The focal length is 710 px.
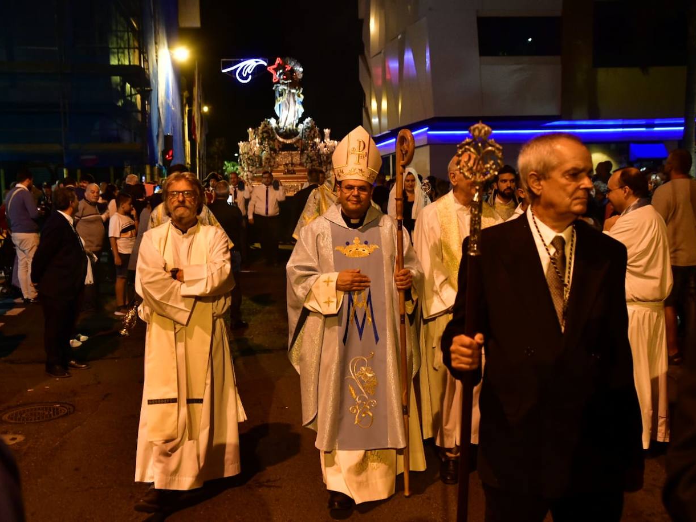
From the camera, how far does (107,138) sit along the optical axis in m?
24.6

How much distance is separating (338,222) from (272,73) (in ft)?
114

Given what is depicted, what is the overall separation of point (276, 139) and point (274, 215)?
64.9 feet

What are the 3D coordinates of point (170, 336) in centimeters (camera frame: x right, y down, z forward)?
(-120, 51, 480)

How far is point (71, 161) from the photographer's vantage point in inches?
901

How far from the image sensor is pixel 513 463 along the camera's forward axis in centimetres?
279

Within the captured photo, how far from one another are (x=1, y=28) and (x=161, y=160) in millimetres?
11107

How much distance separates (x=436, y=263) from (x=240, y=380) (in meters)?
3.36

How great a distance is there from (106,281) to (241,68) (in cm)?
2359

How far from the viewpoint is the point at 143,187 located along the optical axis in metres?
14.2

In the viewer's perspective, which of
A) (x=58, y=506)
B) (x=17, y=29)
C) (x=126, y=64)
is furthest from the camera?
(x=126, y=64)

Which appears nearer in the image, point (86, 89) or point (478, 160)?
point (478, 160)

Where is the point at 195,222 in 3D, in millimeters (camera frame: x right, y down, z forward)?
(-1086, -274, 5052)

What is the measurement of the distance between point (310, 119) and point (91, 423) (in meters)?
32.5

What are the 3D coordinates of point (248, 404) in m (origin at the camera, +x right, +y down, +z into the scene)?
(-1.00, 1.45, 7.15)

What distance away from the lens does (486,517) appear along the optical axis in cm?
303

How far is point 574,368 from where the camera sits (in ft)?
8.98

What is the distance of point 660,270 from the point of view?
17.7 feet

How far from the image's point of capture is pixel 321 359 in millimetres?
4877

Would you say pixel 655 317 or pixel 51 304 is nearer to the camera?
pixel 655 317

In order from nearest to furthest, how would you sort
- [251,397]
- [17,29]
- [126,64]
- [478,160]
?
[478,160]
[251,397]
[17,29]
[126,64]

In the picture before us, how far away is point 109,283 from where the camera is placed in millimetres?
15513
